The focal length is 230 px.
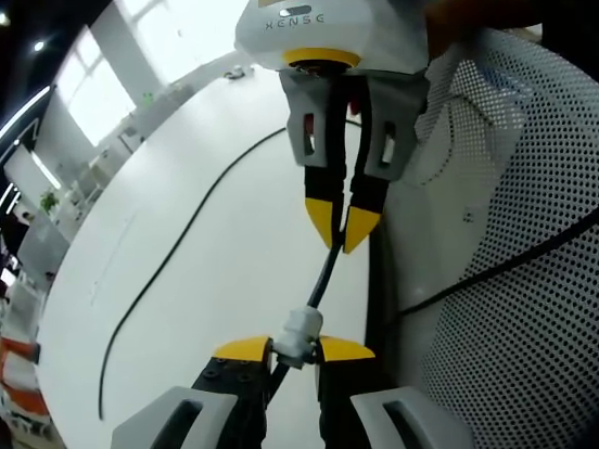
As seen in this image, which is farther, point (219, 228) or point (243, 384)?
point (219, 228)

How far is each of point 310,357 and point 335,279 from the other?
145 millimetres

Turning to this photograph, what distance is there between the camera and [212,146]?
561 millimetres

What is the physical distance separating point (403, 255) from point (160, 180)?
0.623 meters

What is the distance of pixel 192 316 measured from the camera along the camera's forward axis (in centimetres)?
25.8

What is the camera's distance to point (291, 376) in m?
0.185

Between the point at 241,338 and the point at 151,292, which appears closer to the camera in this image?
the point at 241,338

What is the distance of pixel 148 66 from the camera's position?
1.657 metres

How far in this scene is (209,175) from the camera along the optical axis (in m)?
0.462

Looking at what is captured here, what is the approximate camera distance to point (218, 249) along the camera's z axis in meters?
0.317

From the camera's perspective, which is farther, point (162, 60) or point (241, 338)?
point (162, 60)

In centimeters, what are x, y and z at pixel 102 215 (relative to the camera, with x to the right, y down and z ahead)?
(-72.1, -4.4, 61.6)

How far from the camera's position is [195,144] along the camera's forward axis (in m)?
0.623

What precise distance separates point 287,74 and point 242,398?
159 millimetres

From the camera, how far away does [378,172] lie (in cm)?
12.4

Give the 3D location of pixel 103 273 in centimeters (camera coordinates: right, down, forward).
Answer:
(-46.7, 11.3, 39.2)

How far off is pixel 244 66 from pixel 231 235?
1320 mm
